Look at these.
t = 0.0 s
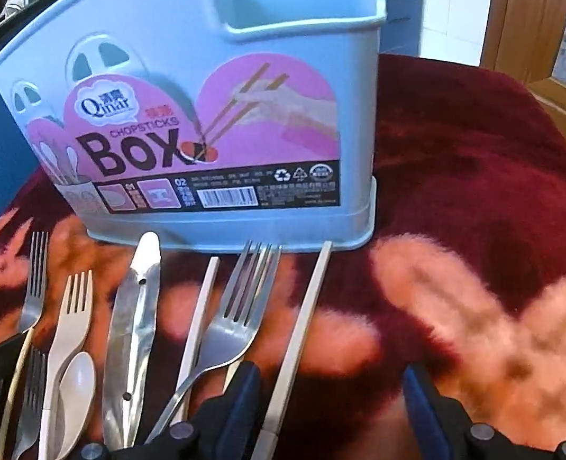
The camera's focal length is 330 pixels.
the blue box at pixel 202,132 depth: 116 millimeters
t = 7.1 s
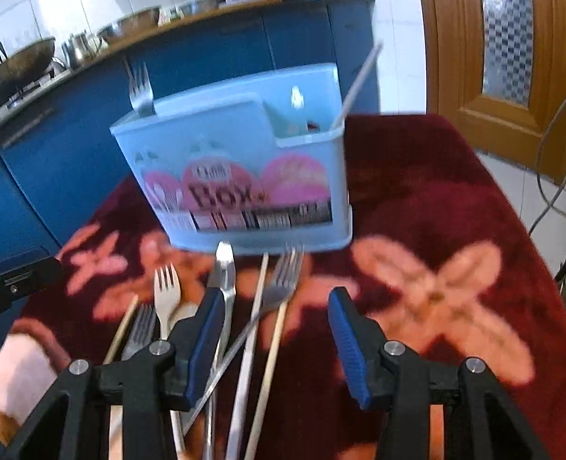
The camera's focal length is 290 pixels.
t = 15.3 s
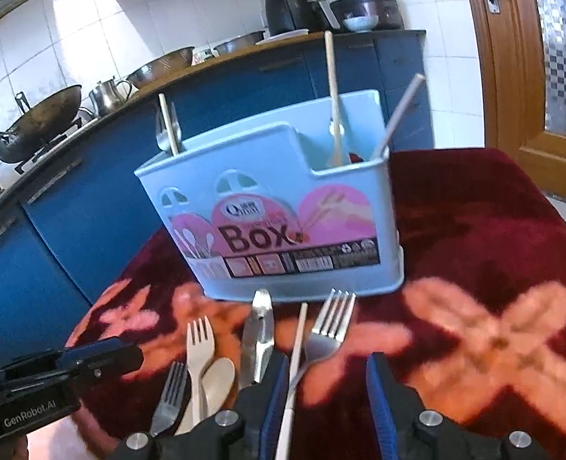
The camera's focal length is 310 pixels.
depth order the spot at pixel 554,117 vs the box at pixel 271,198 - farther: the spot at pixel 554,117
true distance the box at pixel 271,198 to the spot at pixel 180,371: 146 millimeters
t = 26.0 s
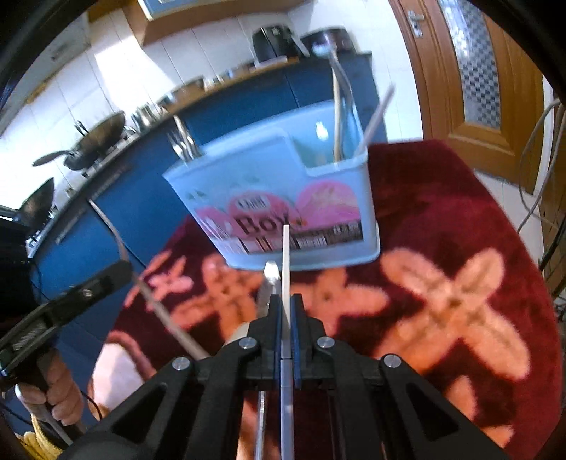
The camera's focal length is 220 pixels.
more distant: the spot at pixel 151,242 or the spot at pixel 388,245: the spot at pixel 151,242
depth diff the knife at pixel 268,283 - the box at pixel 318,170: 63 millimeters
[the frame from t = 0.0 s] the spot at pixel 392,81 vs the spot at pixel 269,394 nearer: the spot at pixel 269,394
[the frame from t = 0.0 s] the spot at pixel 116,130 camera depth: 117 millimeters
